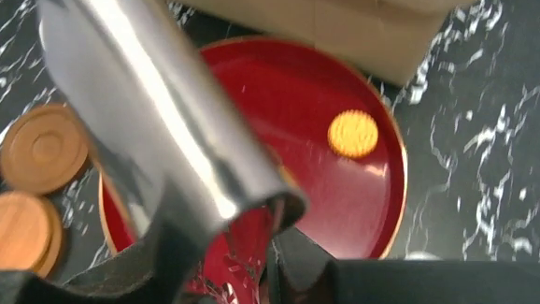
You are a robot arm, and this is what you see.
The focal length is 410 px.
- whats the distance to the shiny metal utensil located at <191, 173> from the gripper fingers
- Distance is 7.0 cm.
